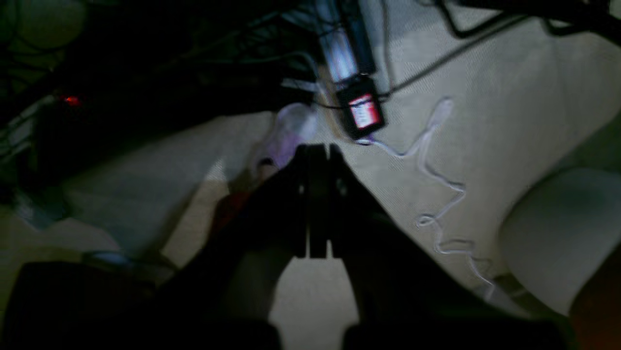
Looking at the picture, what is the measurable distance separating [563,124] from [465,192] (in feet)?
0.387

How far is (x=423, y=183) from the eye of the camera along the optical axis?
0.275m

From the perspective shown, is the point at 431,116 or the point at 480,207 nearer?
the point at 431,116

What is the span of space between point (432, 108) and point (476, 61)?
50 millimetres

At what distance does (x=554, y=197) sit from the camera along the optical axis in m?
0.292

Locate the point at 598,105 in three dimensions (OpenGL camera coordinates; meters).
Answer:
(0.291, 0.074, -0.265)

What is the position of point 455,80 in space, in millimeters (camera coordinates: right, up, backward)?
(120, 84, -226)

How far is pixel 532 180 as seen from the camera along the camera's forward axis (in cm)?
30.2

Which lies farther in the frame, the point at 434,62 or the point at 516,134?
the point at 516,134

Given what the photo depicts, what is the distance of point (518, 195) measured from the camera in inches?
12.20

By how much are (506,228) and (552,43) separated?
209 millimetres

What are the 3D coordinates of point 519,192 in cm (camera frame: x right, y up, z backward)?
(24.1, -1.8, -30.8)

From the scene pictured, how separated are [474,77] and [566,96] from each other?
0.111 meters

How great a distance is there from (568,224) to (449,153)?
0.151m

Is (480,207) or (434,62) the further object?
(480,207)

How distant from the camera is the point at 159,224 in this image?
0.780 feet

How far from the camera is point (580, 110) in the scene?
0.265 m

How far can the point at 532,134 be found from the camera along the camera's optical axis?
270mm

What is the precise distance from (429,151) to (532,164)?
0.440 ft

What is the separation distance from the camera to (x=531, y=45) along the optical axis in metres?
0.221

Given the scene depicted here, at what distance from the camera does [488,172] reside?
28.4 cm
